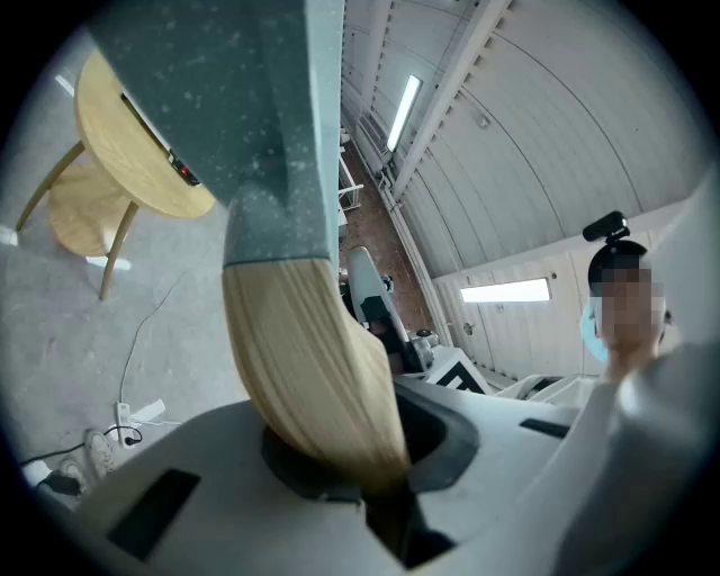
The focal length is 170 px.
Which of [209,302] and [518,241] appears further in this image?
[518,241]

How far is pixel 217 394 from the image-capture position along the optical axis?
2.827 feet

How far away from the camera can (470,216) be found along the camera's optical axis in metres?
1.96

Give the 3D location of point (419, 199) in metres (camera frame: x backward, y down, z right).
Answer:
(-2.865, -1.661, 1.048)

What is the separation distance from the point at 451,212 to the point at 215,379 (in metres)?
3.27

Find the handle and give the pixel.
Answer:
(308,361)

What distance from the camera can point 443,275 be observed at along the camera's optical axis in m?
3.07

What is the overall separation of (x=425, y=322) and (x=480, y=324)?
109.0cm

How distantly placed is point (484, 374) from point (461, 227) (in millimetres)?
2605

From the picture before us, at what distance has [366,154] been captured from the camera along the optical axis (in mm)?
3301

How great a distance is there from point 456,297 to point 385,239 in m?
1.80

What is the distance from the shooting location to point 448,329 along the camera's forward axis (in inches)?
116.35

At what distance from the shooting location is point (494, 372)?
240.9cm

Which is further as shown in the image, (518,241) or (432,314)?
(432,314)

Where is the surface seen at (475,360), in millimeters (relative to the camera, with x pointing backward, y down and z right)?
(-2914, 1452, 2270)

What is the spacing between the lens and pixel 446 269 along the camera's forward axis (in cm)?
294.3

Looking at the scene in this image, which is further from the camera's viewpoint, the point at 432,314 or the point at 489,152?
the point at 432,314

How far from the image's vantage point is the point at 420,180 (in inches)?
101.77
